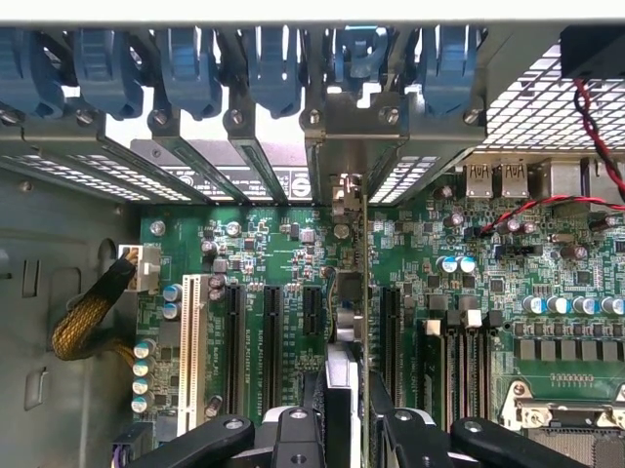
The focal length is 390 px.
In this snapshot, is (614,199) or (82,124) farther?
(614,199)

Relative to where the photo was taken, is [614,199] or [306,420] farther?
[614,199]

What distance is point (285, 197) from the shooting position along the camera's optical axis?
195mm

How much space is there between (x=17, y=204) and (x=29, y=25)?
0.098 metres

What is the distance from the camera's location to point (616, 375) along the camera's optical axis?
0.651 feet

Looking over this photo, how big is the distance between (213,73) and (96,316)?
103 mm

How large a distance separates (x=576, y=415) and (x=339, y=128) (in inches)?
7.89

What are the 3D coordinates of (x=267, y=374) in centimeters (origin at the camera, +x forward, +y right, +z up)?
(20.2, -2.4, -7.2)

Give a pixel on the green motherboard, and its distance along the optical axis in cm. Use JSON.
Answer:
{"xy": [284, 245], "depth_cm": 20.9}

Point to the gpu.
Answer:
(351, 293)

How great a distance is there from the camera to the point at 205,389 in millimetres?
202

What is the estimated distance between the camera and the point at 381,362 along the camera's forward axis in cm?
20.1

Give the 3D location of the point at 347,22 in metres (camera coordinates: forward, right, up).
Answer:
(0.061, 0.006, 0.034)

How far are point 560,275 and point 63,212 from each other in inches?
9.57

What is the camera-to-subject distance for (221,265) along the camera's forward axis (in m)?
0.208

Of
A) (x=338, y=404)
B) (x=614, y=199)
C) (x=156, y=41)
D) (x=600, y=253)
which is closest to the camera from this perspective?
(x=156, y=41)

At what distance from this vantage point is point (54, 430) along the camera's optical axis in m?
0.156

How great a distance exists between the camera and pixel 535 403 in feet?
0.643

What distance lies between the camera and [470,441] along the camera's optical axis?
92 mm
